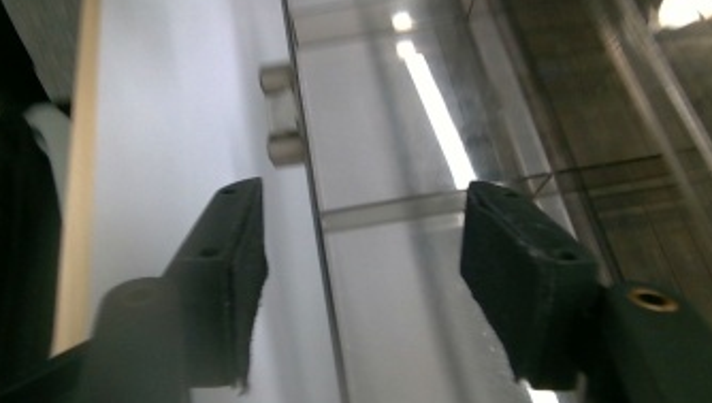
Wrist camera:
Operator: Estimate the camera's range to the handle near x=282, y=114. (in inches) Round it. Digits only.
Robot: 9
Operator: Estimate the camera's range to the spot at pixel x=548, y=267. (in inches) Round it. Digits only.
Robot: 3
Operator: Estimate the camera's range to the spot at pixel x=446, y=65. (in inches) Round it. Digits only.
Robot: 10
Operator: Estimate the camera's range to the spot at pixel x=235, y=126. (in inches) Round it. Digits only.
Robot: 9
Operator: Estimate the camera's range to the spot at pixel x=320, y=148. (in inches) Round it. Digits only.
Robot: 9
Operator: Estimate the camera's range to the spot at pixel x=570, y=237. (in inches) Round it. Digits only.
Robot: 3
